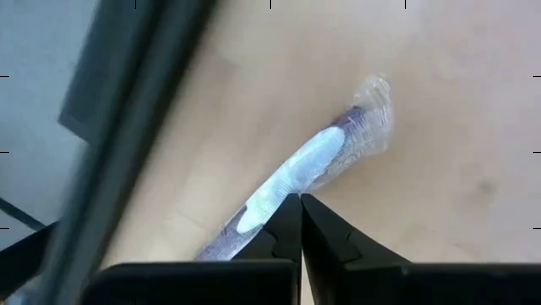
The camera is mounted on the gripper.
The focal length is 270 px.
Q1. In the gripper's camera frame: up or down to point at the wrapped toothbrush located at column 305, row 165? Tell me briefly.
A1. It's up.

